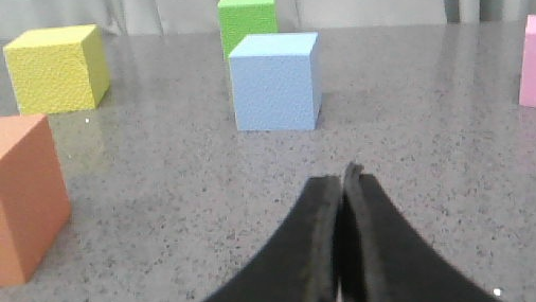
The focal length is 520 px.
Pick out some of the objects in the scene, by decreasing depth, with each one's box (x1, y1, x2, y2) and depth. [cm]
1. yellow block: [3, 24, 110, 114], 43.8 cm
2. light blue block: [228, 33, 321, 130], 38.0 cm
3. orange block: [0, 114, 71, 287], 26.4 cm

